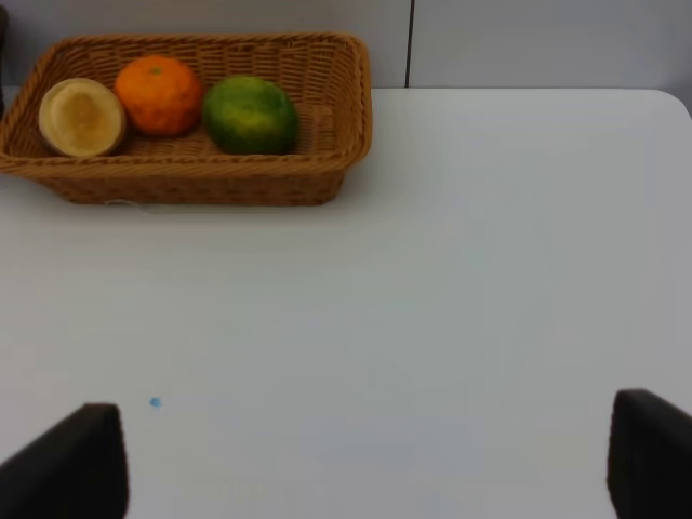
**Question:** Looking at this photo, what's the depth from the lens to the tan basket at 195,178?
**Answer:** 50 cm.

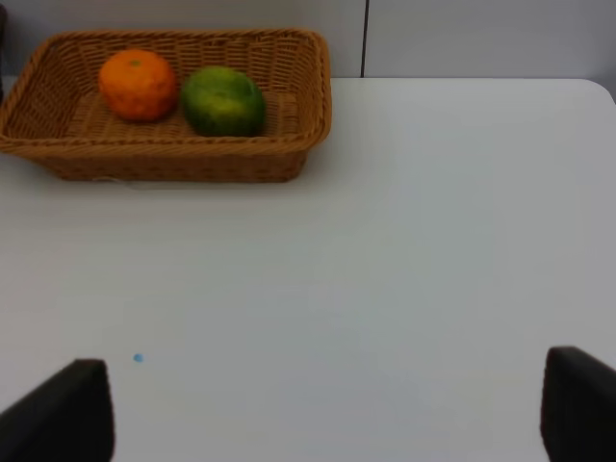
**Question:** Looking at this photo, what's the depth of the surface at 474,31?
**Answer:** 61 cm.

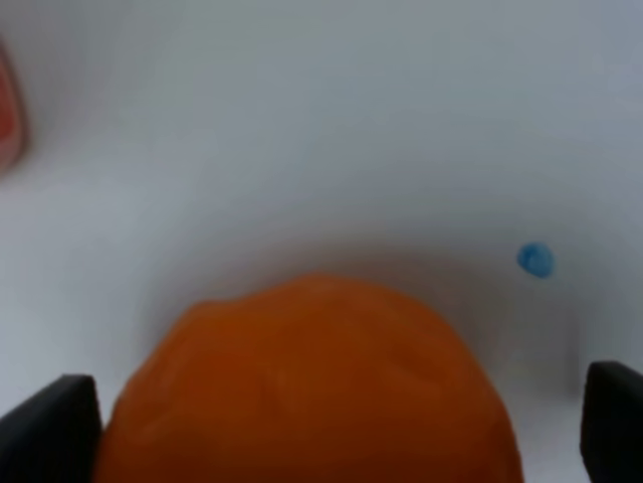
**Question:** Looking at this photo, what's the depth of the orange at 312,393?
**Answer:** 10 cm.

